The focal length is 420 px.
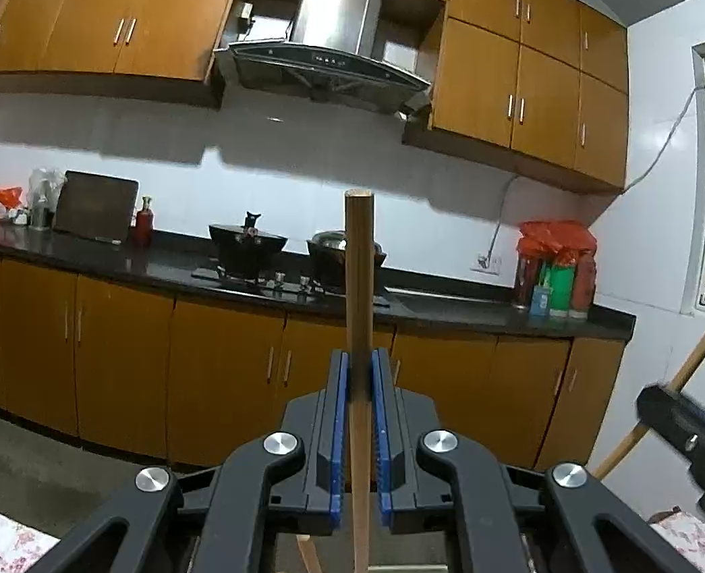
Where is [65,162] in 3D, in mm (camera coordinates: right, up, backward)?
(-1447, 587, -1656)

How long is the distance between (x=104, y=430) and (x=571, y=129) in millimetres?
2411

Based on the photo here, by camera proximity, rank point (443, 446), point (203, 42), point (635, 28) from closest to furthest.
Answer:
point (443, 446), point (203, 42), point (635, 28)

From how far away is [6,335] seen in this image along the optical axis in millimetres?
1201

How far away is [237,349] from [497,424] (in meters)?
1.078

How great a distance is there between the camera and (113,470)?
1287mm

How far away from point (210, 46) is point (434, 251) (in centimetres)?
140.2

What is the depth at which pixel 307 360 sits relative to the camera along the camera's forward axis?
1.416 meters

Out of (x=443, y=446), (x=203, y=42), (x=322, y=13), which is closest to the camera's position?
(x=443, y=446)

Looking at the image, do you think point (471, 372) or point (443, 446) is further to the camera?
point (471, 372)

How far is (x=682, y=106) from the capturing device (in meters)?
1.362

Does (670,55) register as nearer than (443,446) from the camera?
No

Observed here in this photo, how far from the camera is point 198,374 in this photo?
53.49 inches

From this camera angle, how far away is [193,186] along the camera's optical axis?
5.903 feet

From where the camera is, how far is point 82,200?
165.0 cm

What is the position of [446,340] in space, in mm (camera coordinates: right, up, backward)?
(345, -200, -1496)

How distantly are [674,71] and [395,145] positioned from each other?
5.011 ft

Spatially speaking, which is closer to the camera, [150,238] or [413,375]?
[413,375]

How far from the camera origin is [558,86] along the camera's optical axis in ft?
5.382

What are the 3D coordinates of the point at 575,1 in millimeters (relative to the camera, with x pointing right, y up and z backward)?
(1192, 1492, -1587)

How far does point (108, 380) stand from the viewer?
1.304m

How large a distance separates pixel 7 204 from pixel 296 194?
1525 mm

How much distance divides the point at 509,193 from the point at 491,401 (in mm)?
1122
